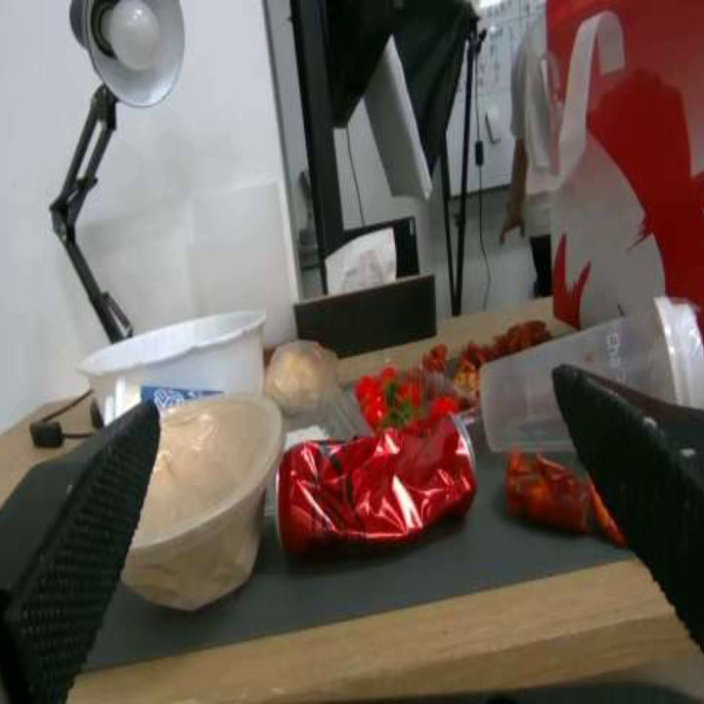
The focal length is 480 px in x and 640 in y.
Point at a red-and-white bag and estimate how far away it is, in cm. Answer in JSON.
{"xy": [666, 164], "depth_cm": 38.5}
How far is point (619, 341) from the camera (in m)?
0.336
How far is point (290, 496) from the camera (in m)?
0.309
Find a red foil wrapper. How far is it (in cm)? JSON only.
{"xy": [379, 490], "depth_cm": 31.5}
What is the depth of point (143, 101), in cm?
56.4
